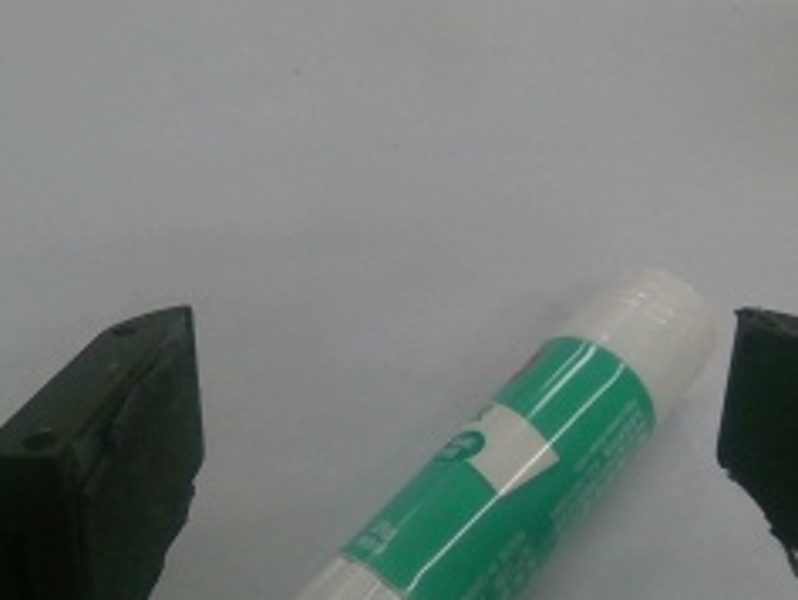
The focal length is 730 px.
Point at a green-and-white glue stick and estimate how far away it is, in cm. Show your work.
Position in the image: (500, 500)
Edge pixels: (448, 442), (554, 544)
Apparent size = sqrt((554 - 448)**2 + (544 - 442)**2) = 147 px
Real size ~ 2.3 cm
Depth = focal length * real size / apparent size = 730 * 2.3 / 147 = 11.4 cm
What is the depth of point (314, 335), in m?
0.154
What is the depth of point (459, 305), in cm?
16.3
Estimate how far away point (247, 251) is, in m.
0.164
